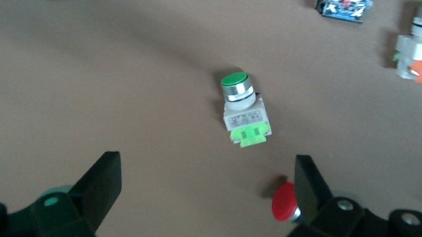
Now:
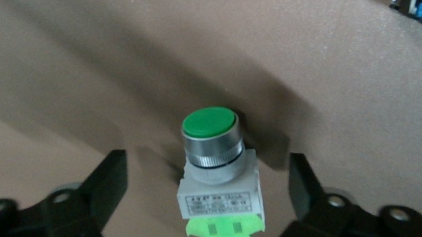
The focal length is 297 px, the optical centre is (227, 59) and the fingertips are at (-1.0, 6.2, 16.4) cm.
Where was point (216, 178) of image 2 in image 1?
[242, 105]
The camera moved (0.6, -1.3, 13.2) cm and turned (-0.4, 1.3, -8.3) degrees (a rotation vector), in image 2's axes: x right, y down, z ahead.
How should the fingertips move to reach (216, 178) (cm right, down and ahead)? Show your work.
Match in image 1: (242, 105)
Lens distortion: small
Without the rotation = (242, 105) rotated by (0.4, -1.3, 8.3) degrees = (229, 104)
Parallax in y = 104 - 178 = -74 px
Pixels from centre = 104 - 59 = 45 px
Depth = (focal length * move down - pixels from centre * move ahead) / parallax = (297 * (-1.3) - 45 * 13.2) / (-74) = (-386.1 - 594) / (-74) = -980.1 / (-74) = 13.2 cm
Right of the camera = (x - centre x) * depth / focal length = (216 - 227) * 13.2 / 297 = -0.5 cm
Down from the camera = (y - centre y) * depth / focal length = (178 - 59) * 13.2 / 297 = 5.3 cm
Offset = (right, down, depth) - fingertips = (-0.5, 5.3, 13.2) - (-1.0, 6.2, 16.4) = (0.5, -0.9, -3.2) cm
Between the fingers? maybe
